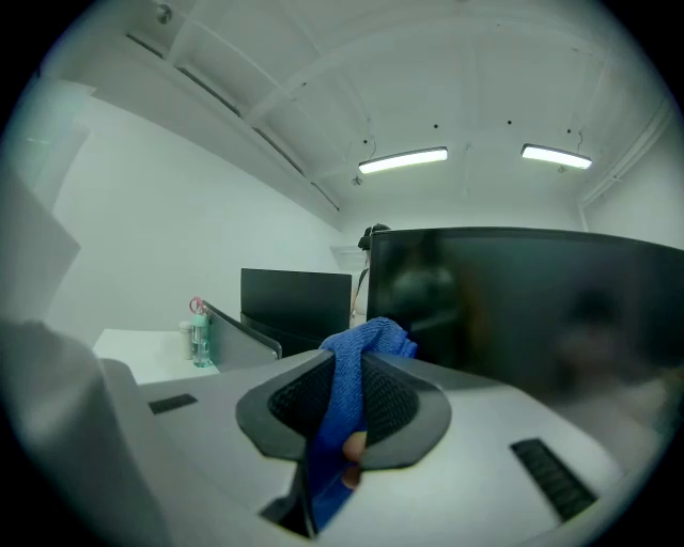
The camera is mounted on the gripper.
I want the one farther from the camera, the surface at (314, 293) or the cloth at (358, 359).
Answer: surface at (314, 293)
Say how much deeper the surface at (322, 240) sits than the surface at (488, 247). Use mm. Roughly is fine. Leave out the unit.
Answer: 3073
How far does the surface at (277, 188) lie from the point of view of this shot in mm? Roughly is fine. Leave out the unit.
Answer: 2269
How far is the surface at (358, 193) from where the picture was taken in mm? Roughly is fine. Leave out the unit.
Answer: 3373
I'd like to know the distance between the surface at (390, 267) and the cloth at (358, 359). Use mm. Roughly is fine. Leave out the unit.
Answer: 66
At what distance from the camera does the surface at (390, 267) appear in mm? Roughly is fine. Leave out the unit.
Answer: 112
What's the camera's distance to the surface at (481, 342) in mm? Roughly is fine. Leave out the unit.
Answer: 77
